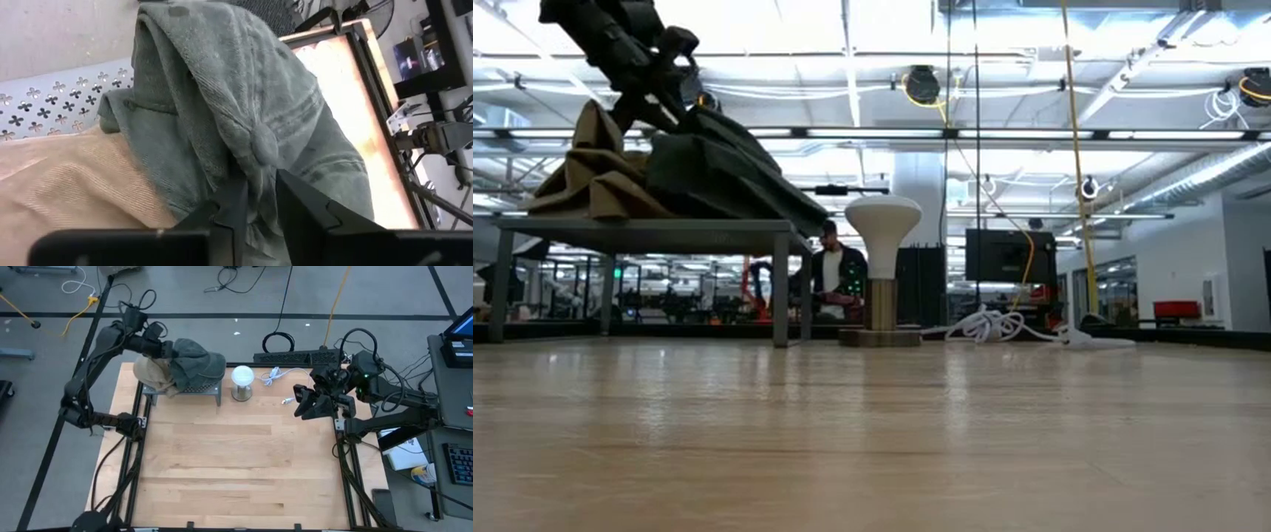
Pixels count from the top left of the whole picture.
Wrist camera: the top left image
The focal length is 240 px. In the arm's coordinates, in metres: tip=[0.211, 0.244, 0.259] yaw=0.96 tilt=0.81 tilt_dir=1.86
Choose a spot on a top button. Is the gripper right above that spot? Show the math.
Top button: at (263, 144)
Going straight down, the gripper lands at: (260, 177)
Gap right in the picture ~ -0.004 m
Gap up in the picture ~ 0.013 m
Picture right, in the arm's axes = (cos(yaw), sin(yaw)) = (cos(0.96), sin(0.96)) = (0.574, 0.819)
Picture up, in the arm's axes = (-sin(yaw), cos(yaw)) = (-0.819, 0.574)
Move = gap right * picture right + gap up * picture up = -0.004 * (0.574, 0.819) + 0.013 * (-0.819, 0.574) = (-0.013, 0.004) m
New position = tip + move = (0.211, 0.244) + (-0.013, 0.004) = (0.198, 0.248) m
Length of the move = sqrt((-0.013)**2 + 0.004**2) = 0.014 m
Lined up (within 0.02 m)? 0.014 < 0.02, so yes
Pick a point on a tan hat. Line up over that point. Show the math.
Tan hat: at (66, 184)
Going straight down, the gripper lands at: (260, 177)
Gap right in the picture ~ -0.075 m
Gap up in the picture ~ -0.003 m
Picture right, in the arm's axes = (cos(yaw), sin(yaw)) = (cos(0.96), sin(0.96)) = (0.574, 0.819)
Picture up, in the arm's axes = (-sin(yaw), cos(yaw)) = (-0.819, 0.574)
Move = gap right * picture right + gap up * picture up = -0.075 * (0.574, 0.819) + (-0.003) * (-0.819, 0.574) = (-0.041, -0.063) m
New position = tip + move = (0.211, 0.244) + (-0.041, -0.063) = (0.170, 0.181) m
Length of the move = sqrt((-0.041)**2 + (-0.063)**2) = 0.075 m
Lined up before moving (within 0.02 m)? 0.075 >= 0.02, so no
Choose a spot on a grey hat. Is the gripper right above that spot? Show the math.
Grey hat: at (244, 96)
Going straight down, the gripper lands at: (260, 177)
Gap right in the picture ~ -0.013 m
Gap up in the picture ~ 0.034 m
Picture right, in the arm's axes = (cos(yaw), sin(yaw)) = (cos(0.96), sin(0.96)) = (0.574, 0.819)
Picture up, in the arm's axes = (-sin(yaw), cos(yaw)) = (-0.819, 0.574)
Move = gap right * picture right + gap up * picture up = -0.013 * (0.574, 0.819) + 0.034 * (-0.819, 0.574) = (-0.035, 0.009) m
New position = tip + move = (0.211, 0.244) + (-0.035, 0.009) = (0.176, 0.253) m
Length of the move = sqrt((-0.035)**2 + 0.009**2) = 0.036 m
Lined up (within 0.02 m)? 0.036 >= 0.02, so no
